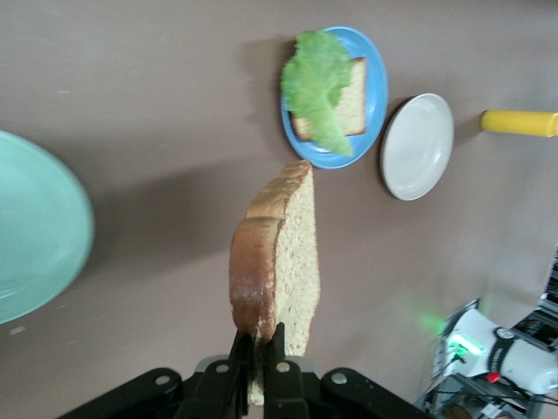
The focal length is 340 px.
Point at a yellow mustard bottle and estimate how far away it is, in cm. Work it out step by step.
Position in the image: (541, 124)
Endpoints: (519, 133), (520, 111)
Size in pixels = √((520 − 519)² + (133 − 111)²) = 22 px
True size ≈ 4.8 cm
Distance = focal length × true size ÷ size in pixels = 340 × 4.8 ÷ 22 = 74.2 cm
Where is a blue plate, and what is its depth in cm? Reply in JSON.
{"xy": [355, 43], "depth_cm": 50.2}
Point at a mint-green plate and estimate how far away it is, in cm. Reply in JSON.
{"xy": [45, 207], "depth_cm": 34.6}
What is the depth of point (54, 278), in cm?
36.6
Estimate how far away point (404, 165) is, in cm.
65.8
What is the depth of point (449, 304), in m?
0.969
